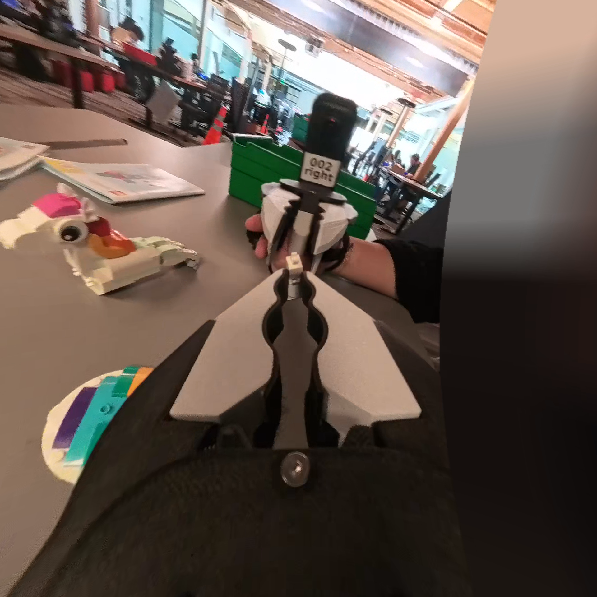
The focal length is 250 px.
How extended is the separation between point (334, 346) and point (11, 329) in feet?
0.684

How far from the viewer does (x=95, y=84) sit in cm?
439.1

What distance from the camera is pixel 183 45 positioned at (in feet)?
16.063

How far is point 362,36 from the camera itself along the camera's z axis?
4.609 m

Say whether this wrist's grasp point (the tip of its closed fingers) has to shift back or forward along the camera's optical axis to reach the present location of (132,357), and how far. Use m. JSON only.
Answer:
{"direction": "forward", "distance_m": 0.022}

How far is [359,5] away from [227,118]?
115.21 inches

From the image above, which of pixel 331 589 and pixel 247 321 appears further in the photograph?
pixel 247 321

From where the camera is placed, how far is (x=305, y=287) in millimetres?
126

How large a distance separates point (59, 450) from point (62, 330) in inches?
3.32

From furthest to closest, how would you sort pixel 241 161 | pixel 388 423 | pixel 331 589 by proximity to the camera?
pixel 241 161
pixel 388 423
pixel 331 589

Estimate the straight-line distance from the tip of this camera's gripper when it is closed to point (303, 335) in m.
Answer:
0.116

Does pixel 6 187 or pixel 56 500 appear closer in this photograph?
pixel 56 500

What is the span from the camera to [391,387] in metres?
0.071

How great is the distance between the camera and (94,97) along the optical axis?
13.169 feet

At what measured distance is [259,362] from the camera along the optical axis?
7.9 centimetres

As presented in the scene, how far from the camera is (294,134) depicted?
12.000 feet

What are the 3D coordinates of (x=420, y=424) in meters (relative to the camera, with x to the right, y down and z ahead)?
(0.030, 0.031, 0.062)

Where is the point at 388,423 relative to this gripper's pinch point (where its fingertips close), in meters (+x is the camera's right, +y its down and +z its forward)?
(0.022, 0.046, -0.089)

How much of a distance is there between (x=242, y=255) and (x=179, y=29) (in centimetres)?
713.6

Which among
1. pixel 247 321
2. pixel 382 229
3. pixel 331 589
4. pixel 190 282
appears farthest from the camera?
pixel 382 229

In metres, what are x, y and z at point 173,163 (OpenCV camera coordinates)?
(-0.259, -0.280, 0.520)

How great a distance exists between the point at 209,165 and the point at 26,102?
390.3 cm

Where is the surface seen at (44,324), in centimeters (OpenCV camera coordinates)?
(-17.1, 1.8, 16.9)

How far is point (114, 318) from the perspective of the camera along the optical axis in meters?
0.192

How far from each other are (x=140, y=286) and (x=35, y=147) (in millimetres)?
309

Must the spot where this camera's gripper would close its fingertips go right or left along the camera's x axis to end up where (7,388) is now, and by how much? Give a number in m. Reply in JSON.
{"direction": "left", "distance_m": 0.158}
